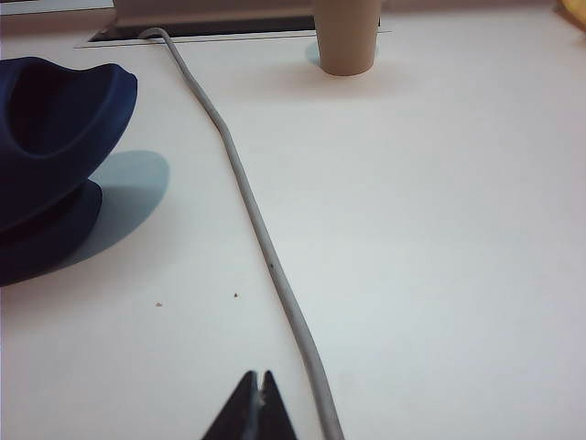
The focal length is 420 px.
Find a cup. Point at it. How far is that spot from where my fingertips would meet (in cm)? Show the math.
Where the fingertips would meet: pixel (259, 380), depth ~ 9.6 cm
Cup: pixel (346, 23), depth ~ 36.9 cm
Ahead = object depth - fingertip depth = 36.9 - 9.6 = 27.3 cm
Right of the fingertips ~ 5.2 cm
Down from the fingertips ~ -21.0 cm
Total distance = sqrt(ahead**2 + right**2 + down**2) = sqrt(27.3**2 + 5.2**2 + (-21.0)**2) = 34.8 cm
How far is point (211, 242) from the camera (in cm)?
26.0
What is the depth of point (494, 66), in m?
0.393
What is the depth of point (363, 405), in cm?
17.9
